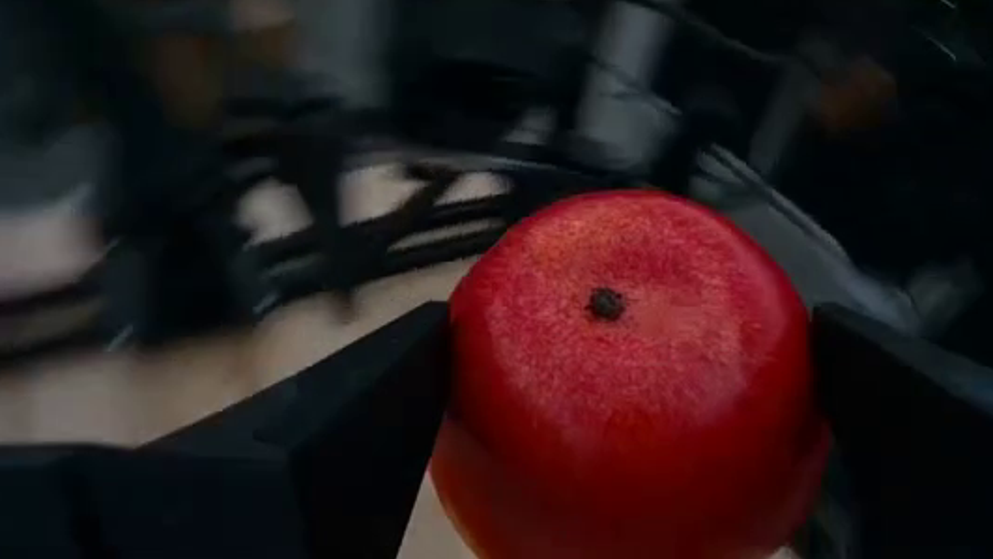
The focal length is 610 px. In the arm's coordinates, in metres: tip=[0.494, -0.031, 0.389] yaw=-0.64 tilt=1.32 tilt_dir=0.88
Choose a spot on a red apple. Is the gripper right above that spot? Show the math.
Red apple: pixel (629, 376)
Spot straight below the gripper: (641, 335)
Offset right in the picture ~ -0.006 m
Offset up in the picture ~ -0.019 m
Picture right, in the arm's axes = (cos(yaw), sin(yaw)) = (cos(-0.64), sin(-0.64)) = (0.802, -0.597)
Picture up, in the arm's axes = (-sin(yaw), cos(yaw)) = (0.597, 0.802)
Move = offset right * picture right + offset up * picture up = -0.006 * (0.802, -0.597) + (-0.019) * (0.597, 0.802) = (-0.016, -0.012) m
New position = tip + move = (0.494, -0.031) + (-0.016, -0.012) = (0.478, -0.043) m
Length of the move = sqrt((-0.016)**2 + (-0.012)**2) = 0.02000 m
Lined up (within 0.02 m)? 0.02000 >= 0.02, so no
